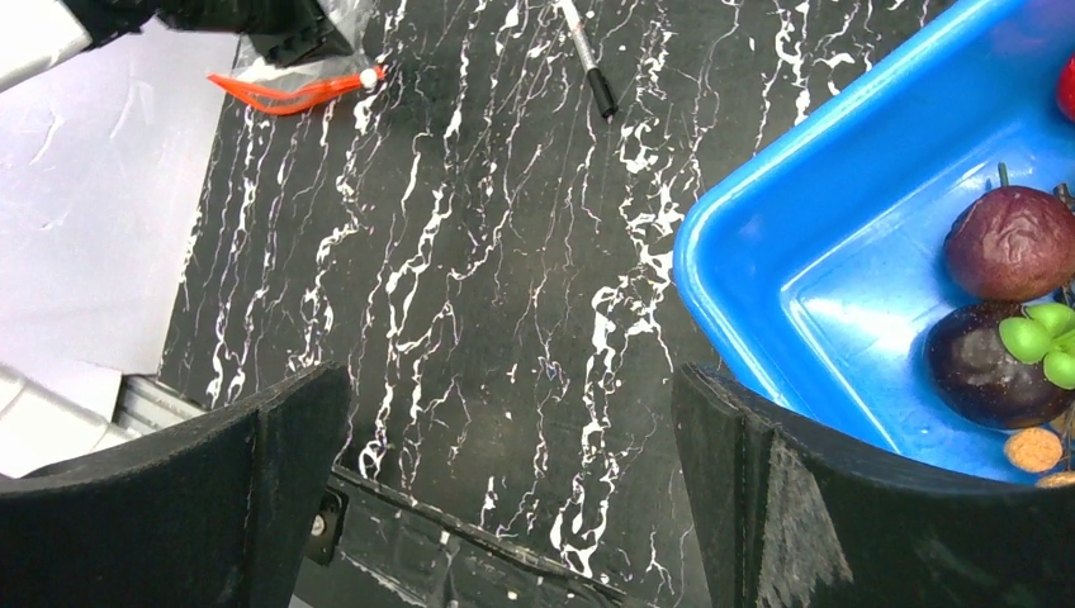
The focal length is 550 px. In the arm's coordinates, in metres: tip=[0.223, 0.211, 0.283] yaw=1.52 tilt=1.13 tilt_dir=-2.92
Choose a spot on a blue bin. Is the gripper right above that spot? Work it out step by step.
Blue bin: at (819, 290)
Going straight down, the gripper lands at: (709, 394)
Error right in the picture ≈ 0.075 m
Error up in the picture ≈ 0.065 m
Picture right, in the arm's axes = (cos(yaw), sin(yaw)) = (cos(1.52), sin(1.52)) = (0.051, 0.999)
Picture up, in the arm's axes = (-sin(yaw), cos(yaw)) = (-0.999, 0.051)
Move = error right · picture right + error up · picture up = 0.075 · (0.051, 0.999) + 0.065 · (-0.999, 0.051) = (-0.061, 0.078) m
Goal = tip + move = (0.223, 0.211) + (-0.061, 0.078) = (0.162, 0.289) m
Length of the move = √((-0.061)² + 0.078²) = 0.099 m
Lined up (within 0.02 m)? 0.099 ≥ 0.02, so no
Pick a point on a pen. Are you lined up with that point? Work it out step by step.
Pen: at (598, 85)
Going straight down, the gripper lands at: (709, 394)
Error right in the picture ≈ -0.068 m
Error up in the picture ≈ 0.248 m
Picture right, in the arm's axes = (cos(yaw), sin(yaw)) = (cos(1.52), sin(1.52)) = (0.051, 0.999)
Picture up, in the arm's axes = (-sin(yaw), cos(yaw)) = (-0.999, 0.051)
Move = error right · picture right + error up · picture up = -0.068 · (0.051, 0.999) + 0.248 · (-0.999, 0.051) = (-0.251, -0.055) m
Goal = tip + move = (0.223, 0.211) + (-0.251, -0.055) = (-0.028, 0.156) m
Length of the move = √((-0.251)² + (-0.055)²) = 0.257 m
Lined up (within 0.02 m)? 0.257 ≥ 0.02, so no
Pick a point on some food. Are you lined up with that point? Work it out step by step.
Food: at (1009, 392)
Going straight down, the gripper lands at: (709, 394)
Error right in the picture ≈ 0.152 m
Error up in the picture ≈ -0.004 m
Picture right, in the arm's axes = (cos(yaw), sin(yaw)) = (cos(1.52), sin(1.52)) = (0.051, 0.999)
Picture up, in the arm's axes = (-sin(yaw), cos(yaw)) = (-0.999, 0.051)
Move = error right · picture right + error up · picture up = 0.152 · (0.051, 0.999) + (-0.004) · (-0.999, 0.051) = (0.012, 0.152) m
Goal = tip + move = (0.223, 0.211) + (0.012, 0.152) = (0.235, 0.363) m
Length of the move = √(0.012² + 0.152²) = 0.152 m
Lined up (within 0.02 m)? 0.152 ≥ 0.02, so no
